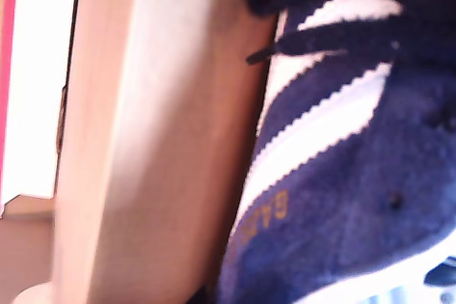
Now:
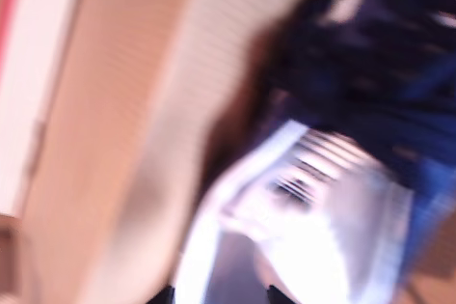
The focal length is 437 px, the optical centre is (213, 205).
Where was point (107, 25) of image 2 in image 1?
out of view
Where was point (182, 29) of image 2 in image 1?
out of view
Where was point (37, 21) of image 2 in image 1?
out of view
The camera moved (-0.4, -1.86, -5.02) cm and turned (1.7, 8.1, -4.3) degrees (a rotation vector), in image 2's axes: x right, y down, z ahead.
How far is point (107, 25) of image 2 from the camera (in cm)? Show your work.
Match in image 1: out of view, so can't triangulate
Estimated depth: about 21.3 cm
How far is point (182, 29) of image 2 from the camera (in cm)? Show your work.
Match in image 1: out of view, so can't triangulate
Estimated depth: about 14.0 cm
